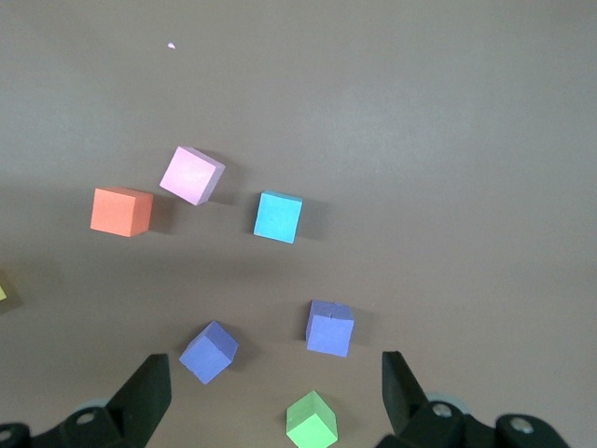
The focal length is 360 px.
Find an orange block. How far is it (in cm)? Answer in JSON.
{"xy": [121, 212], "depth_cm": 51.0}
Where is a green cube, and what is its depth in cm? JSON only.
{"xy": [312, 428], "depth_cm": 57.2}
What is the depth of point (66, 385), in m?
0.631
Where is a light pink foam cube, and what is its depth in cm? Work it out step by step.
Location: (193, 173)
Edges: (180, 197), (203, 154)
Span in pixels = √((203 - 180)² + (197 - 154)²) = 49 px
Physical span ≈ 6.8 cm
Depth = focal length · physical span / span in pixels = 360 · 6.8 / 49 = 50.0 cm
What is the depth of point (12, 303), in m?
0.606
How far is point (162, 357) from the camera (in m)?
0.143
